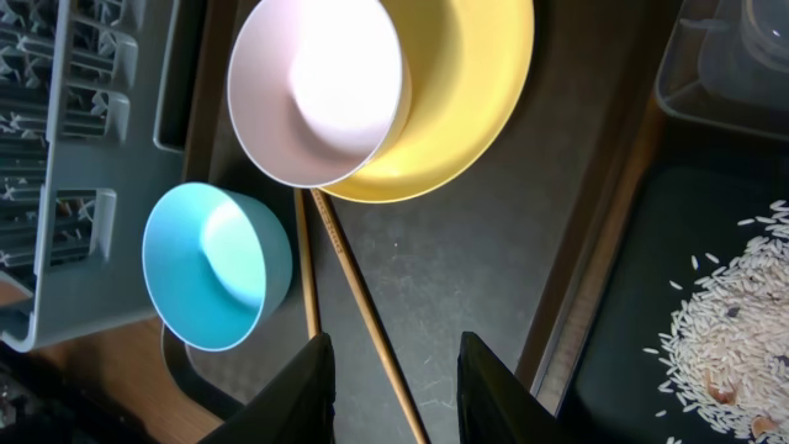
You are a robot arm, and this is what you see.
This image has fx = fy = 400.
Prompt: The yellow plate seen at (466,37), left or right of the fingertips, and how much?
Response: 4.4 centimeters right

Prompt: what's the forward distance to the yellow plate seen at (466,37) from the fingertips along the gripper's pointing direction
Response: around 18.9 centimeters

Prompt: How far are the tips of the gripper jaws from the black tray seen at (716,185)?
Response: around 20.1 centimeters

Prompt: What's the end-effector-frame vertical offset between the gripper's line and the yellow plate seen at (466,37)?
Response: 7.1 centimeters up

